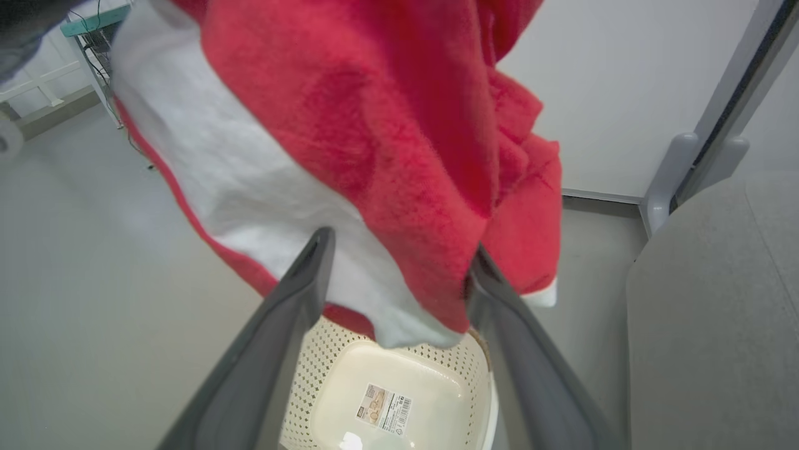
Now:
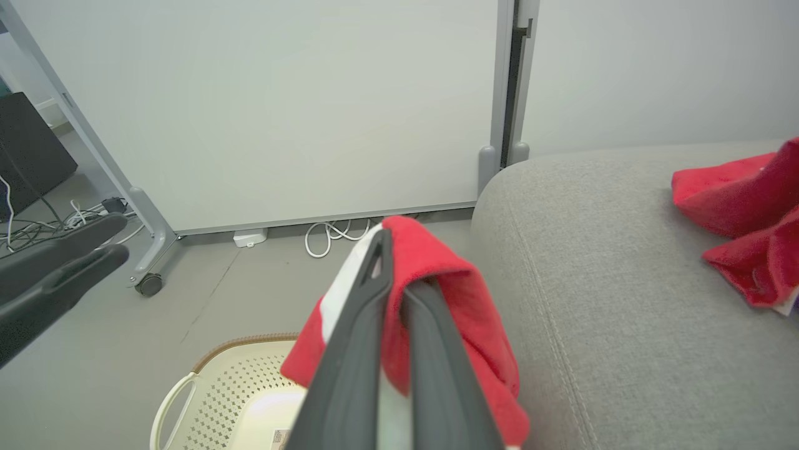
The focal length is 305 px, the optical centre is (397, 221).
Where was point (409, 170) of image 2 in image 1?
[568, 143]
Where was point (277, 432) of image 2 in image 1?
[370, 387]
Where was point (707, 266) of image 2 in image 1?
out of view
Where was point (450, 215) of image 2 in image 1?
[594, 206]
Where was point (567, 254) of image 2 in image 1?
out of view
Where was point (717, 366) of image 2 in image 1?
out of view
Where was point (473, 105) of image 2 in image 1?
[692, 75]
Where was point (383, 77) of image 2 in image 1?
[579, 19]
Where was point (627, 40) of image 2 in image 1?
out of view
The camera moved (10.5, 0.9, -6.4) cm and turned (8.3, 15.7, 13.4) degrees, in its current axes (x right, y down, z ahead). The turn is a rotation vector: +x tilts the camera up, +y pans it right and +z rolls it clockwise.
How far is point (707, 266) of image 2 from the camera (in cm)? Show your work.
Same point in image 1: out of view, so can't triangulate
Depth by eye ≈ 24.9 cm
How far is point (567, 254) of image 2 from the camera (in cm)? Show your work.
Same point in image 1: out of view, so can't triangulate
Depth by eye ≈ 30.2 cm
